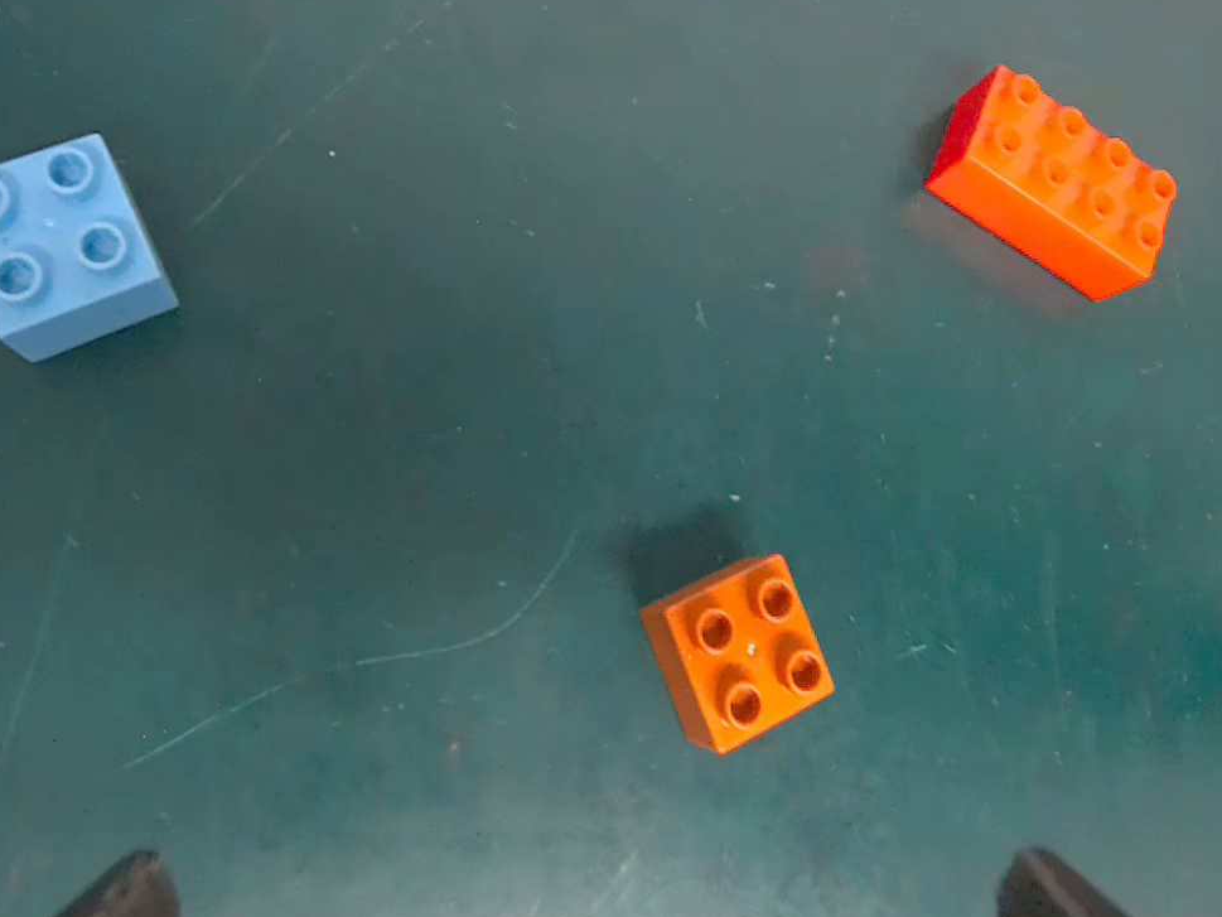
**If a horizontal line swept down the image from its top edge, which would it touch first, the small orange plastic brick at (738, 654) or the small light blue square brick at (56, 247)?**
the small light blue square brick

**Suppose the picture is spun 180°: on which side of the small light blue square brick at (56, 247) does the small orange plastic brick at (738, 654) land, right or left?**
left

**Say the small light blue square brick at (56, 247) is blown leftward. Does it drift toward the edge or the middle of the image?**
the edge

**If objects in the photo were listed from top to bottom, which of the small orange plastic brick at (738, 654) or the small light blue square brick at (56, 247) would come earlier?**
the small light blue square brick

